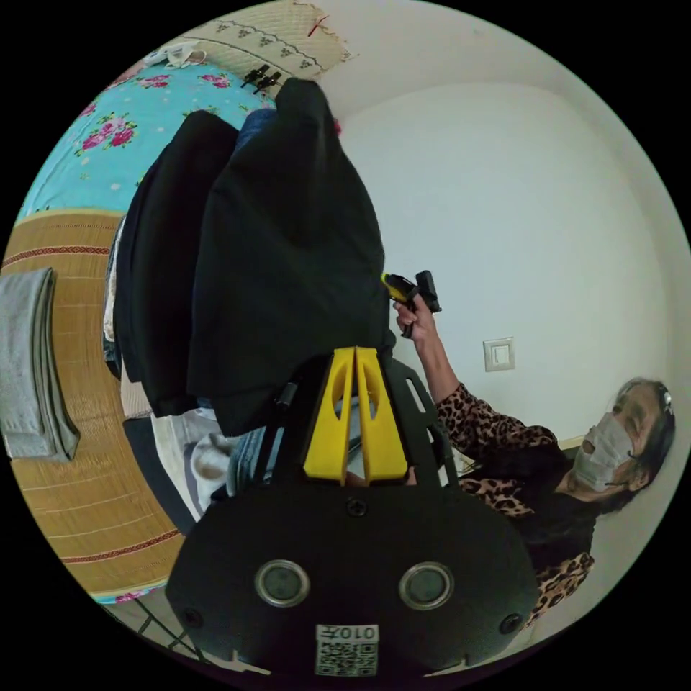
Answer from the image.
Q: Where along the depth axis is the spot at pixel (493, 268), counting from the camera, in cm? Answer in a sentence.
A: It's roughly 79.4 cm from the lens.
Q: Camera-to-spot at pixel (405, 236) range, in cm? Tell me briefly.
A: 99.0 cm from the camera.
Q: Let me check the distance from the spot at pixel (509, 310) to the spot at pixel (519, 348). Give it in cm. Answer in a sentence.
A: They're about 19.4 cm apart.
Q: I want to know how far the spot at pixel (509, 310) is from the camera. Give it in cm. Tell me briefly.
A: Roughly 78.5 cm from the viewpoint.
